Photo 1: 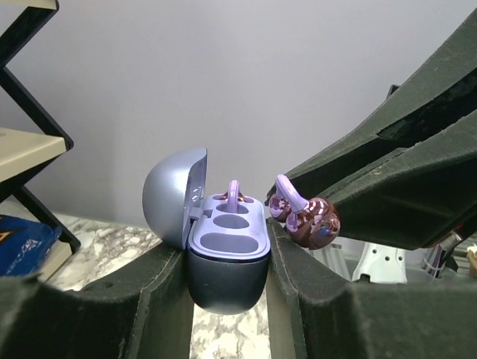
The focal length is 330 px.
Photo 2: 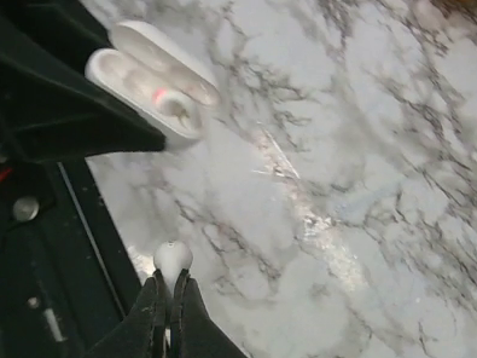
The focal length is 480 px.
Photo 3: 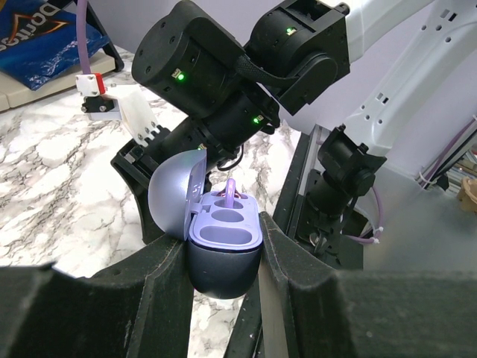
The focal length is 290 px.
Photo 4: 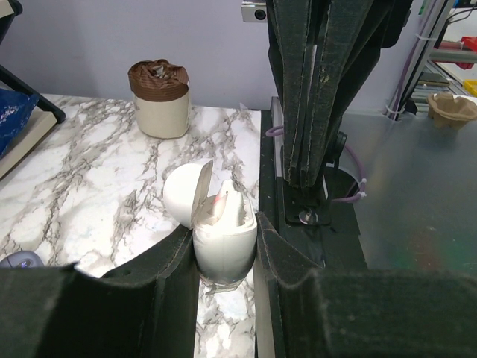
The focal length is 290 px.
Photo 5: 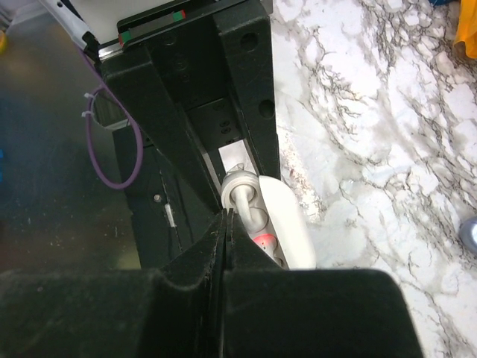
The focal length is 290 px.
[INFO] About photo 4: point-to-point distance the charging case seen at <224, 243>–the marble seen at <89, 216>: 16.2in
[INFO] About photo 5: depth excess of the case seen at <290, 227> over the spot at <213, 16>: 0.8in
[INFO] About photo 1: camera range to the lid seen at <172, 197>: 4.3in
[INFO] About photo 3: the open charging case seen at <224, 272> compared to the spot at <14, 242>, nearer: The open charging case seen at <224, 272>
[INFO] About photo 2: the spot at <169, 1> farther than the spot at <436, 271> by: 6.1in
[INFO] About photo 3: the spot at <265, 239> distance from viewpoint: 4.0in
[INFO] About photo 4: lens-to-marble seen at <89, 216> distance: 17.4in
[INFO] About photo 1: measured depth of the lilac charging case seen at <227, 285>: 4.3in
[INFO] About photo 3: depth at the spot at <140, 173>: 10.8in
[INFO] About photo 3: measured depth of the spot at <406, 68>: 13.8in
